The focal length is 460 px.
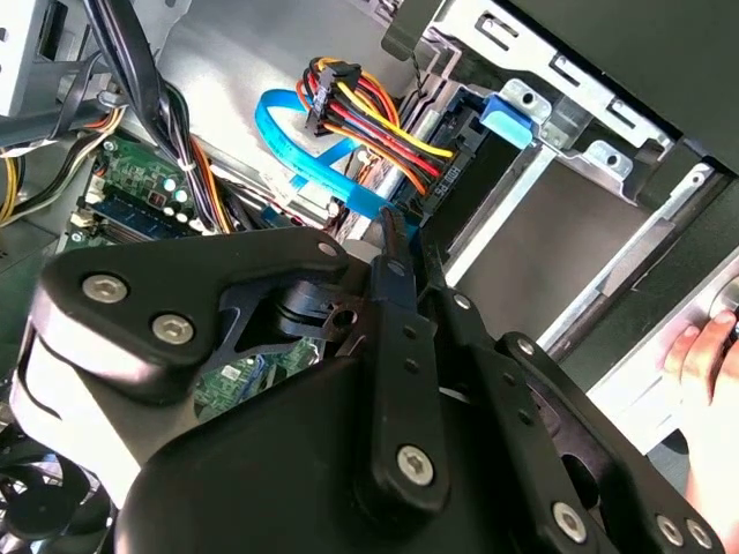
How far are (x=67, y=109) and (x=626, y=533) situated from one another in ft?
0.864

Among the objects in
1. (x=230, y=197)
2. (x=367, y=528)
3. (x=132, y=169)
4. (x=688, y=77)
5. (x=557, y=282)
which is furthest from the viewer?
(x=132, y=169)

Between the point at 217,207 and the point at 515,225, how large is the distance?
177mm

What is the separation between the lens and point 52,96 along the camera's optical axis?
8.47 inches

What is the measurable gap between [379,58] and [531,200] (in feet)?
0.420

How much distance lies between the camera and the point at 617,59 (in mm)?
123

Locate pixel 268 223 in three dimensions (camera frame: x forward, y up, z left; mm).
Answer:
(264, 29, 57)

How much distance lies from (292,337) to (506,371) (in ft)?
0.167

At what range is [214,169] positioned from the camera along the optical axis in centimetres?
29.3

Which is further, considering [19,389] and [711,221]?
[711,221]

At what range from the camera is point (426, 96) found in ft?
0.657

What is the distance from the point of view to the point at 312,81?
16.0 centimetres

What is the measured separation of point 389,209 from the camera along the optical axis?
16.1 centimetres

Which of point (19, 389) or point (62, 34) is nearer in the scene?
point (19, 389)

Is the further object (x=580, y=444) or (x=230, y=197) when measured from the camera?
(x=230, y=197)

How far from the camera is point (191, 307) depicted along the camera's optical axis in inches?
3.03

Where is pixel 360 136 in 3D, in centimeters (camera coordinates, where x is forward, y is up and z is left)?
(15.2, 4.5, 0.2)

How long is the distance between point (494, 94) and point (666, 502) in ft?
0.380

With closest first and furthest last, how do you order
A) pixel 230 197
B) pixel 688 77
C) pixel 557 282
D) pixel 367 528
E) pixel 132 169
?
pixel 367 528, pixel 688 77, pixel 557 282, pixel 230 197, pixel 132 169

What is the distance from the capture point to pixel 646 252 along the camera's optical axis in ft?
0.500

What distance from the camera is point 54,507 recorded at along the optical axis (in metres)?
0.301

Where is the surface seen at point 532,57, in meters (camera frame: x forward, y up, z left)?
(0.127, 0.061, -0.046)

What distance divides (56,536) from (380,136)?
327 mm
